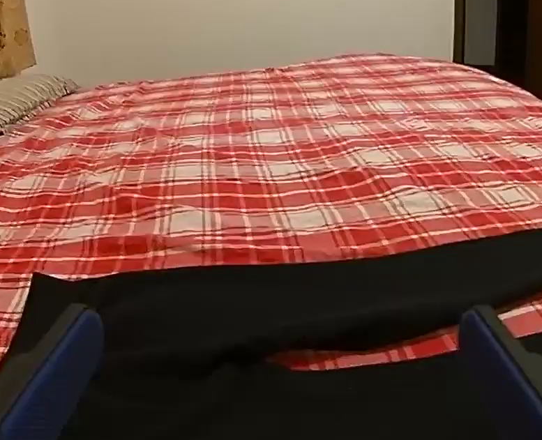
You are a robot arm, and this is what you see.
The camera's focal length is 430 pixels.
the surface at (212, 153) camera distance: 79.1 cm
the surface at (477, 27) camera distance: 378.6 cm
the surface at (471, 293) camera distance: 39.8 cm
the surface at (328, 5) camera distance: 220.8 cm
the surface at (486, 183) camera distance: 62.5 cm
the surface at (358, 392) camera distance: 32.1 cm
